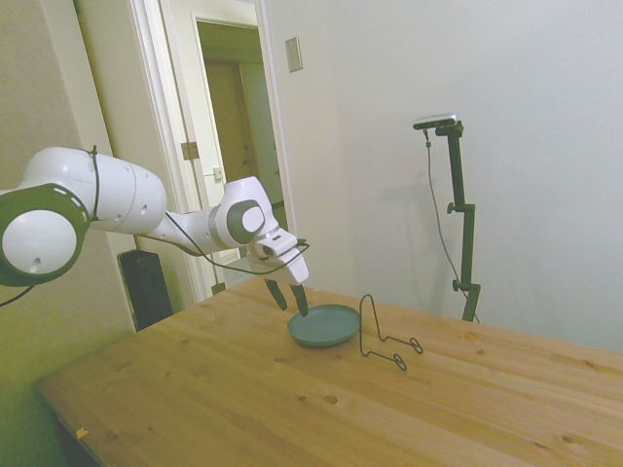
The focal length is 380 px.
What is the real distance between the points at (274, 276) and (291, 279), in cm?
6.9
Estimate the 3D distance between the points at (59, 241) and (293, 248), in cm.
48.7
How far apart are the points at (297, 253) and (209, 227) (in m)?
0.20
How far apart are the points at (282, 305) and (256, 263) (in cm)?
13.0
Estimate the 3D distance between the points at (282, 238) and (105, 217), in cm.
38.2
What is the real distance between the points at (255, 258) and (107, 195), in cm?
45.4
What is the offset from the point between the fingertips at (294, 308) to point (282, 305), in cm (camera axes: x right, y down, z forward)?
-3.1, -0.2, 2.6
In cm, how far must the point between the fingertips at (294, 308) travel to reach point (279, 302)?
4.5
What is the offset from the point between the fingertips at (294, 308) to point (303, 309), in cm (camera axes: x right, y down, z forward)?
2.3, -0.7, -4.5
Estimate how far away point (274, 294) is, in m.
0.97
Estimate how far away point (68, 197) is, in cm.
45.8
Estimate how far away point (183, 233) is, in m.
0.78
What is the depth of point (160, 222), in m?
0.61
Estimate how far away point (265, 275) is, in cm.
94.1
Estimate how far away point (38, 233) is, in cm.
40.0
